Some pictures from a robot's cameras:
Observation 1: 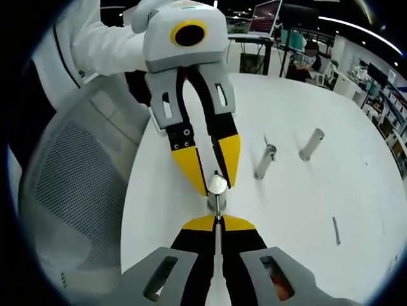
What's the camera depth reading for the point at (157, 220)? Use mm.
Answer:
158
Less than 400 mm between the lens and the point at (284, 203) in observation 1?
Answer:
yes
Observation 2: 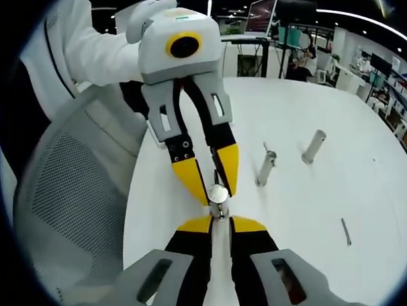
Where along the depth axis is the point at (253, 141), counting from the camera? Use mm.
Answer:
255
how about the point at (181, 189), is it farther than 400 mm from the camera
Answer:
no
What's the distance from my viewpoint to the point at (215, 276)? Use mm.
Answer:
118
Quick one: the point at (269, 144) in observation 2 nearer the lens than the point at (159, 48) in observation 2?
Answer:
no
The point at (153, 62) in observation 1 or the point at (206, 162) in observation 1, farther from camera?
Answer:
point at (206, 162) in observation 1
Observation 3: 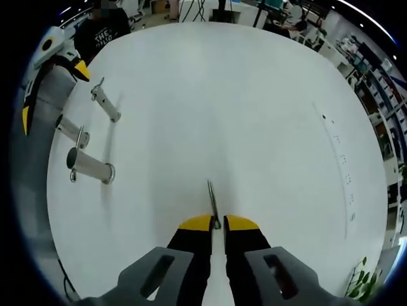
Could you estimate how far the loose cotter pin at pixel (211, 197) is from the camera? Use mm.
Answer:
134
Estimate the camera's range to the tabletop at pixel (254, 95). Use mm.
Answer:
186
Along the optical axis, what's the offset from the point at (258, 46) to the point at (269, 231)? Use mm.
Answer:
-137
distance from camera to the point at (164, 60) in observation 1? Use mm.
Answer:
91
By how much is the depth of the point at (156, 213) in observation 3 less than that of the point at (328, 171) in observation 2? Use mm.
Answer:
65
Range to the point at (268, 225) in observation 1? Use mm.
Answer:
149
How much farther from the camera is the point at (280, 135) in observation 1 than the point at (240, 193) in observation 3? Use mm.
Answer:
111
